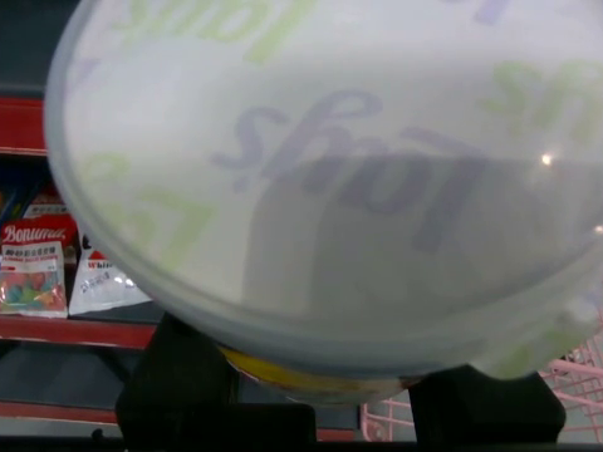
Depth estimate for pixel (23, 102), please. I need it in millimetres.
282 mm
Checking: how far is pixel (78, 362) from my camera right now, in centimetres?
96.0 cm
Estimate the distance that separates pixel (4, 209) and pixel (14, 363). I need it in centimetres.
47.6 cm
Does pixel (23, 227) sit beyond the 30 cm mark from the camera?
Yes
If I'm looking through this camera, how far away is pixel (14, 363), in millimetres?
949 mm
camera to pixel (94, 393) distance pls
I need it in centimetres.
92.9 cm
